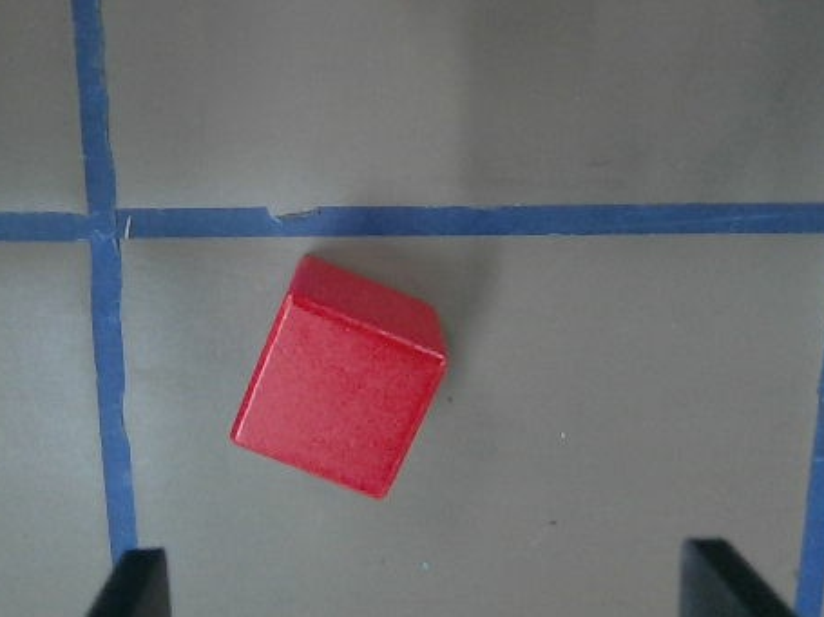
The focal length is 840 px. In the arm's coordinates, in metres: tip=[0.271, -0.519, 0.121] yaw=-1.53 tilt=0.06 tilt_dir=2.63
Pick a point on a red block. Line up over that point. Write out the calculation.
Red block: pixel (350, 366)
Going straight down, the gripper lands at: (408, 417)
Gap right in the image ≈ -0.016 m
Gap up in the image ≈ 0.016 m
Image right, in the arm's axes = (cos(yaw), sin(yaw)) = (cos(-1.53), sin(-1.53)) = (0.041, -0.999)
Image up, in the arm's axes = (-sin(yaw), cos(yaw)) = (0.999, 0.041)
Move = gap right × image right + gap up × image up = -0.016 × (0.041, -0.999) + 0.016 × (0.999, 0.041) = (0.015, 0.017) m
Target = tip + move = (0.271, -0.519) + (0.015, 0.017) = (0.286, -0.502) m
Distance to move = √(0.015² + 0.017²) = 0.023 m
Lined up already (within 0.02 m)? 0.023 ≥ 0.02, so no
